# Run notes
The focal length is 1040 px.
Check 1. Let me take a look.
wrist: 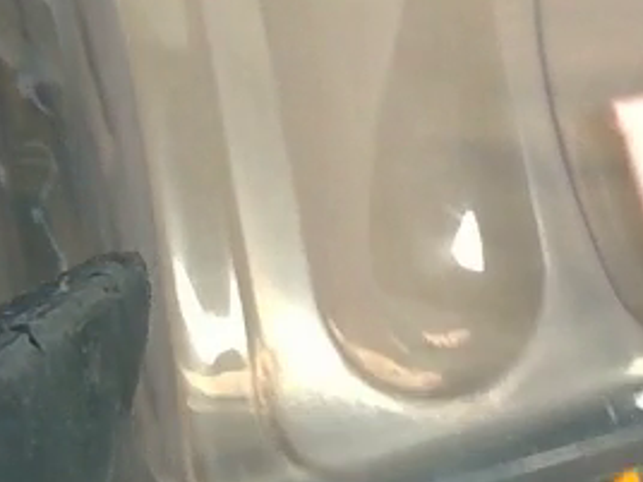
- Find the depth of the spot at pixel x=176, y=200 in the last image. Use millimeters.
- 228 millimeters from the camera.
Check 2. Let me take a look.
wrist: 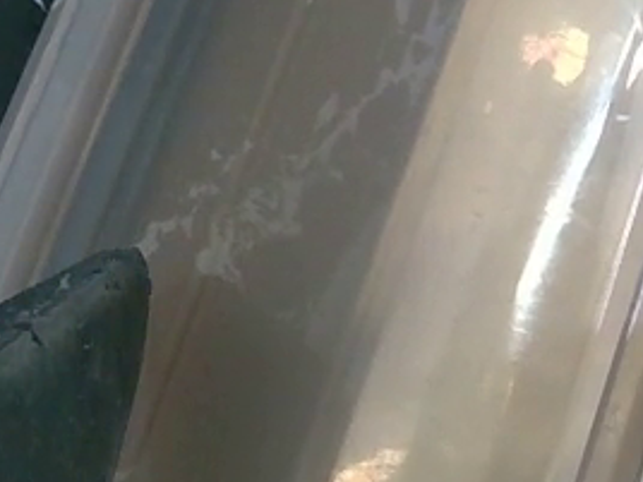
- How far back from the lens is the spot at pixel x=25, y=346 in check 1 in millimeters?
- About 115 millimeters from the camera.
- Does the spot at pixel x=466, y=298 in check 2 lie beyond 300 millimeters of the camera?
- no
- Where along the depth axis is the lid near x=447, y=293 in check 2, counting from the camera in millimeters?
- The camera is 128 millimeters from the lid near x=447, y=293 in check 2.
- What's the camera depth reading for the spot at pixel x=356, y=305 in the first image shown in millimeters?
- About 240 millimeters from the camera.
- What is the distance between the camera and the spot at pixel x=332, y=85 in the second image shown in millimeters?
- Maybe 148 millimeters.
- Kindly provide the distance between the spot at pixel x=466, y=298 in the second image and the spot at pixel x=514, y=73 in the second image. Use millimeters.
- Roughly 29 millimeters in a straight line.
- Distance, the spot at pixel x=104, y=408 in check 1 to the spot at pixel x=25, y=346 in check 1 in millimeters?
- The distance is about 27 millimeters.
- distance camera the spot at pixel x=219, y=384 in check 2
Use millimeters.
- Close to 145 millimeters.
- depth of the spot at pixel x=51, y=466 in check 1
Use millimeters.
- Around 124 millimeters.
